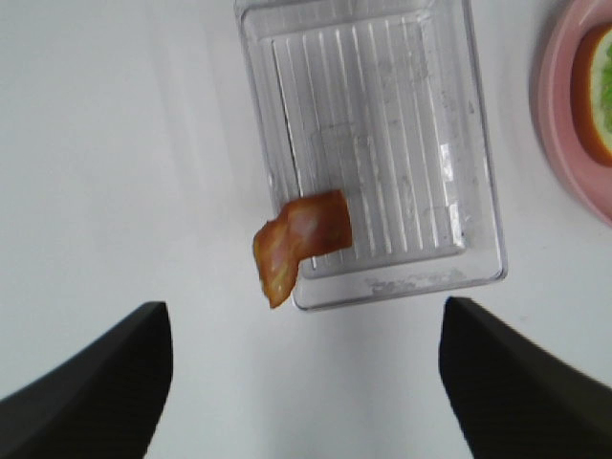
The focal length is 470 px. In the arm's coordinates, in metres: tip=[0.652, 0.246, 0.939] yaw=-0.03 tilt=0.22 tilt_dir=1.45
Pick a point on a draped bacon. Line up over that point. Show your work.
Draped bacon: at (301, 235)
Where the gripper would land: (292, 214)
Error right in the picture ≈ 0.007 m
Error up in the picture ≈ -0.017 m
Picture right, in the arm's axes = (cos(yaw), sin(yaw)) = (cos(-0.03), sin(-0.03)) = (1.000, -0.030)
Picture up, in the arm's axes = (-sin(yaw), cos(yaw)) = (0.030, 1.000)
Move = error right × picture right + error up × picture up = 0.007 × (1.000, -0.030) + (-0.017) × (0.030, 1.000) = (0.006, -0.017) m
Goal = tip + move = (0.652, 0.246) + (0.006, -0.017) = (0.658, 0.229) m
Length of the move = √(0.006² + (-0.017)²) = 0.018 m
Lined up already (within 0.02 m)? 0.018 < 0.02, so yes
